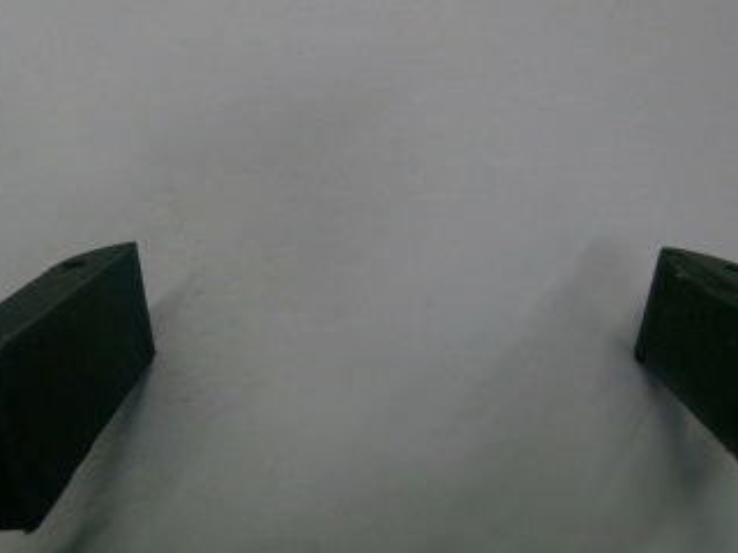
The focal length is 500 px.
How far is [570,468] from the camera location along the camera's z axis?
91 mm

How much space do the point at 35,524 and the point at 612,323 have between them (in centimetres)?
10.2

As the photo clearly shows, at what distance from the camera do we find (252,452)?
0.090 meters

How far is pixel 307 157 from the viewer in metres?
0.116

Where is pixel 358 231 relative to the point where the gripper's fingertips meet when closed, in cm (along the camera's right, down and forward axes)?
(-1.1, -1.2, -0.3)

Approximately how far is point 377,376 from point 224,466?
0.032 meters

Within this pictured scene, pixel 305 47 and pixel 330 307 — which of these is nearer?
pixel 330 307

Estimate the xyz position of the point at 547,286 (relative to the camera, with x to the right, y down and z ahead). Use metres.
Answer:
(0.037, 0.002, 0.105)

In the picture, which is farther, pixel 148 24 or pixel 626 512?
pixel 148 24

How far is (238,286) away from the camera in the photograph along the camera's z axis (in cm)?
10.3

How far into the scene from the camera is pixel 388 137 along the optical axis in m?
0.119

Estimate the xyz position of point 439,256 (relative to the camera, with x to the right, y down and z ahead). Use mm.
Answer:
(15, -4, 107)

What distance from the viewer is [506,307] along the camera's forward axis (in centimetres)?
10.3

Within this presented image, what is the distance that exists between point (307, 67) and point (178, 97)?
0.033 m

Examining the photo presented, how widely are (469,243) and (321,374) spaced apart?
42 millimetres

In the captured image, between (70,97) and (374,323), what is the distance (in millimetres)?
93

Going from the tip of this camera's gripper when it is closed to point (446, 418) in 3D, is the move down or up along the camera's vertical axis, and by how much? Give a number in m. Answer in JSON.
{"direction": "down", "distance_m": 0.024}

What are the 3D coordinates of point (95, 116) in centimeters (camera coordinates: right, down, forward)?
(-6.6, -3.8, 11.9)

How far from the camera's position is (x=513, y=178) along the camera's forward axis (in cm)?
11.6

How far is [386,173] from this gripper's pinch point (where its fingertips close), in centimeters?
2.6

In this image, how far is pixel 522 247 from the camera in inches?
4.28

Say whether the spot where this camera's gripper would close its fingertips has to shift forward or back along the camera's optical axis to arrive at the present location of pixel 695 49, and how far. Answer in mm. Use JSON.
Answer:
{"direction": "forward", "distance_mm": 24}

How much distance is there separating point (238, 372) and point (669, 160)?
11.0cm

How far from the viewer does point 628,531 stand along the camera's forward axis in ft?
0.285
